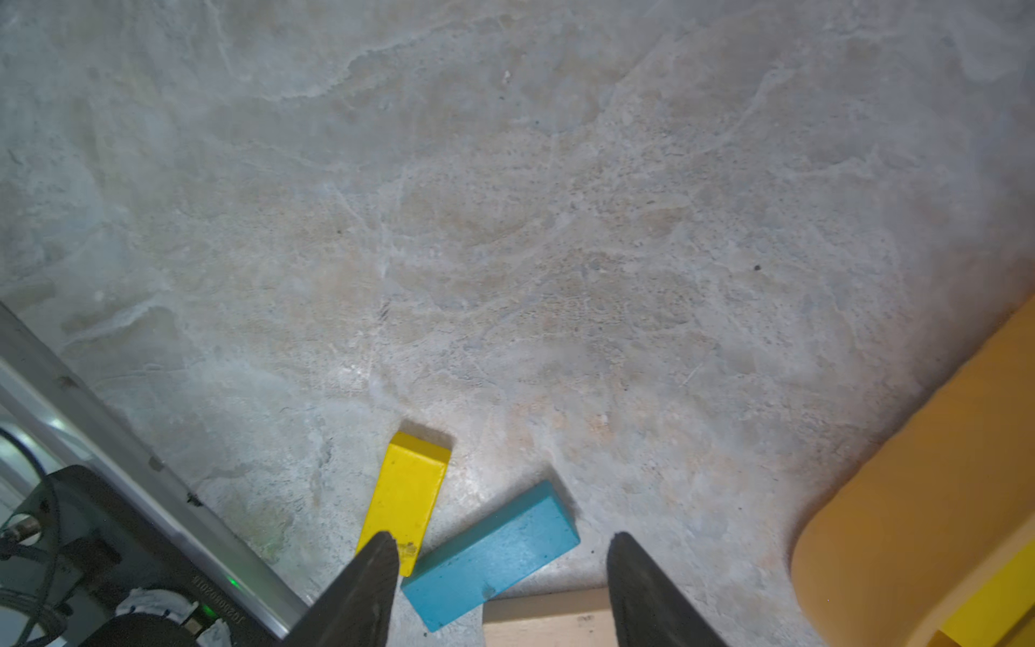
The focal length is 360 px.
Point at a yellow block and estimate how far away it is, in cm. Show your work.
Position in the image: (415, 463)
Opposite edges: (373, 494), (431, 513)
Size in pixels = sqrt((431 - 373)**2 + (513 - 494)**2) = 61 px
Real size ~ 2.8 cm
Depth = focal length * real size / size in pixels = 360 * 2.8 / 61 = 16.5 cm
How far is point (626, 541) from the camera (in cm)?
8.6
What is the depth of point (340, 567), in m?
0.189
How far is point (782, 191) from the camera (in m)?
0.166
